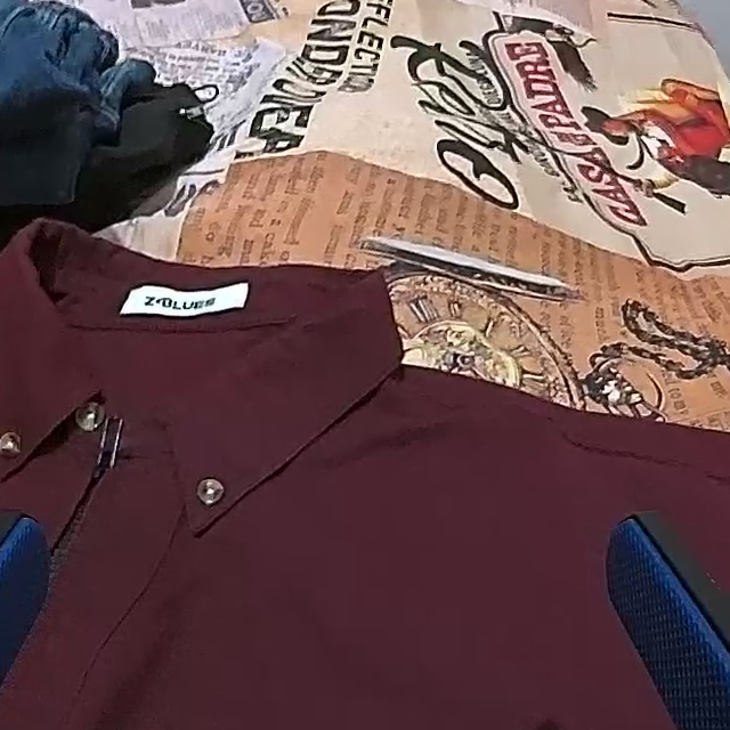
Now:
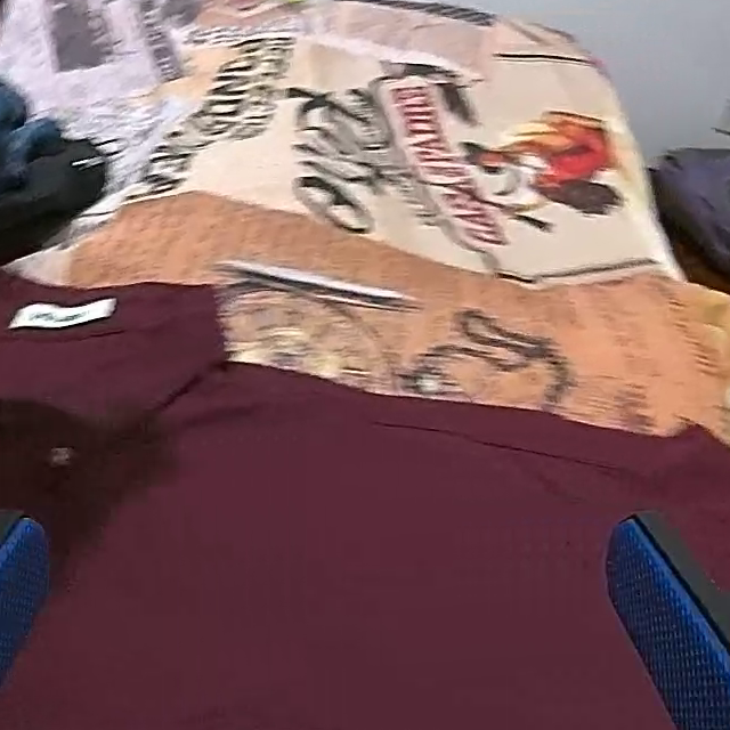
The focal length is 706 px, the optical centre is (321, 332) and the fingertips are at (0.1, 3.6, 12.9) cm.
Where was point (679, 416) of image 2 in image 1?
out of view
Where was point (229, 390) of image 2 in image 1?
[416, 404]
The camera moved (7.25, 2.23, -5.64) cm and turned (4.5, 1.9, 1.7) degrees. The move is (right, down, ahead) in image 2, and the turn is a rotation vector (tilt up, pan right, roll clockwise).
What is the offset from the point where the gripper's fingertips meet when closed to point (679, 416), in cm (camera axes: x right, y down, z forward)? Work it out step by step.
In image 1: out of view, so can't triangulate
Depth ≈ 31.2 cm
Right of the camera ≈ 17.5 cm
Down from the camera ≈ 4.1 cm
Offset = (right, down, depth) − fingertips = (17.5, 4.1, 31.2) − (0.1, 3.6, 12.9) = (17.4, 0.5, 18.3) cm
Between the fingers? no
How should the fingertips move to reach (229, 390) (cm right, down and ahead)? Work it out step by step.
In image 1: (416, 404)
Lens distortion: small
Without the rotation = (416, 404) rotated by (-4.5, -1.9, -1.7) degrees = (396, 458)
Shift in x = 396 − 229 = 167 px
Pixels from centre = 396 − 321 = 75 px
Depth = (focal length × move right − pixels from centre × move ahead) ÷ shift = (706 × 7.25 − 75 × (-5.64)) ÷ 167 = (5118.5 − (-423)) ÷ 167 = 5541.5 ÷ 167 = 33.2 cm
Right of the camera = (x − centre x) × depth ÷ focal length = (229 − 321) × 33.2 ÷ 706 = -4.3 cm
Down from the camera = (y − centre y) × depth ÷ focal length = (390 − 332) × 33.2 ÷ 706 = 2.7 cm
Offset = (right, down, depth) − fingertips = (-4.3, 2.7, 33.2) − (0.1, 3.6, 12.9) = (-4.4, -0.9, 20.3) cm
Between the fingers? no
